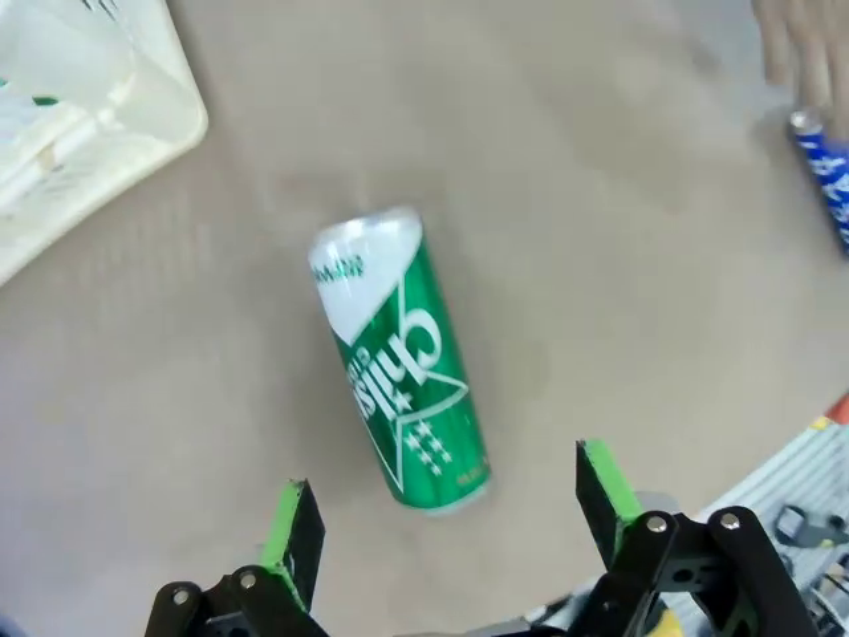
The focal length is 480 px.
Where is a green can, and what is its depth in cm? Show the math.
Position in the image: (399, 360)
Endpoints: (349, 378), (457, 347)
Span in the image = √((457 - 349)² + (378 - 347)²) = 112 px
Physical span ≈ 4.9 cm
Depth = focal length × physical span / span in the image = 480 × 4.9 / 112 = 21.0 cm
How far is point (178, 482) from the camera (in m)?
0.246
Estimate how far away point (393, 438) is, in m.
0.206
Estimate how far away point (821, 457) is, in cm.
47.4
